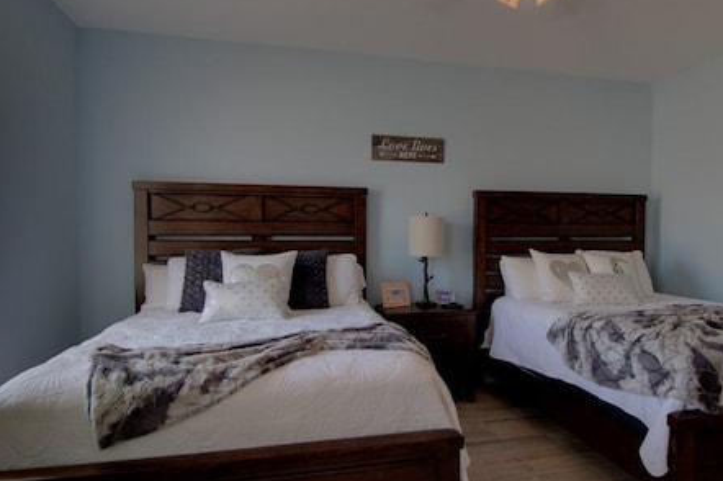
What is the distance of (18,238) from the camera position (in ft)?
8.60

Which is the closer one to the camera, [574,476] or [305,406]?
[305,406]

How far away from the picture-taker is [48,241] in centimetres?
294

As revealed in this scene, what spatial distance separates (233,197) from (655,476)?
2.93 m

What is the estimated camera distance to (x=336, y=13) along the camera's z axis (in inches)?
116

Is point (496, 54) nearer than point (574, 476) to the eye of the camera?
No

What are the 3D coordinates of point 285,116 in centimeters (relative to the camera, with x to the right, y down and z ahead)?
(-53, -88, 354)

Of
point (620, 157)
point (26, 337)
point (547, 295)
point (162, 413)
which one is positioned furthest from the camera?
point (620, 157)

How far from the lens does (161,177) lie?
3.44 meters

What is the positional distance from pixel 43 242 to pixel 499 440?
2825 millimetres

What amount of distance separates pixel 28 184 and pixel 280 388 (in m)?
2.07

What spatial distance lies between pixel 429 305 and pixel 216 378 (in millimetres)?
2137

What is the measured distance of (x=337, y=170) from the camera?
3.59m

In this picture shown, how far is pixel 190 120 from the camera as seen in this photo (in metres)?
3.46

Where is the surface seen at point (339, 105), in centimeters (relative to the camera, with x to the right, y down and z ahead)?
(-15, -99, 359)

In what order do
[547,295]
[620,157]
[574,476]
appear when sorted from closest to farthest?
[574,476] < [547,295] < [620,157]

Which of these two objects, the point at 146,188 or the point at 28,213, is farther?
the point at 146,188

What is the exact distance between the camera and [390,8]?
2841mm

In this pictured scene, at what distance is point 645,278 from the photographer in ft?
11.3

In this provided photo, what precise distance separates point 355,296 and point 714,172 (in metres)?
2.92

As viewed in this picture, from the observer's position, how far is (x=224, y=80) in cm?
348

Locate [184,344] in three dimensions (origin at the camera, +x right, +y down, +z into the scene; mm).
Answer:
(-705, 425, 1993)

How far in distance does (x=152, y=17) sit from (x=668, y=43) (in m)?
3.40
